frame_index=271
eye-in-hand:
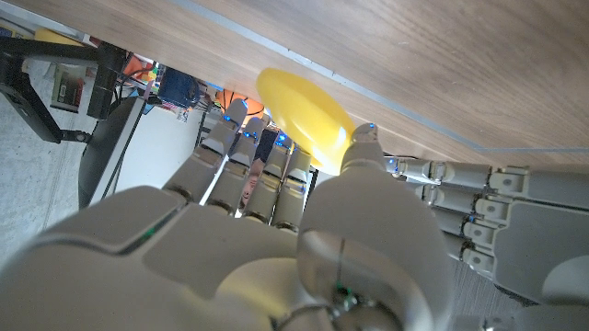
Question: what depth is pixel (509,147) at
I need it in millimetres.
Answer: Approximately 338 millimeters.

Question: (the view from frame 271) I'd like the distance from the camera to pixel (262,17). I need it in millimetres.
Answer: About 205 millimeters.

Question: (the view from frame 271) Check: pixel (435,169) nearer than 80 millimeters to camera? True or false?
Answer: False

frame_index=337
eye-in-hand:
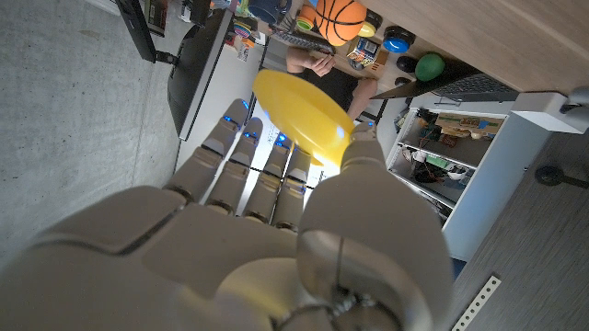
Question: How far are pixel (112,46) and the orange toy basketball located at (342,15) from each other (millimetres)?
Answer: Around 1064 millimeters.

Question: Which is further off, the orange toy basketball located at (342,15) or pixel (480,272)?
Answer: Pixel (480,272) is the farther one.

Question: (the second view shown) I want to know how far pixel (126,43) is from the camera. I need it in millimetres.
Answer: Looks like 1004 millimeters.

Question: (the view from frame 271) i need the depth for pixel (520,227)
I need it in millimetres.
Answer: Somewhere near 142 millimeters.

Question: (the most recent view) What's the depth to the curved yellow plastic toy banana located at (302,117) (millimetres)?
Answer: About 128 millimeters from the camera.

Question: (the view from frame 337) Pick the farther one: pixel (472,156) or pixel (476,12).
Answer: Pixel (472,156), it's more distant.

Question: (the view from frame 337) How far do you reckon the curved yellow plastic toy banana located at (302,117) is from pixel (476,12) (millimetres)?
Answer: My estimate is 405 millimeters.

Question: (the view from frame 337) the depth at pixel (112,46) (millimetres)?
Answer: Estimated at 925 millimeters.

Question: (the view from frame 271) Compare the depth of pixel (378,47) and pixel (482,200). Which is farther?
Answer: The farther one is pixel (378,47).

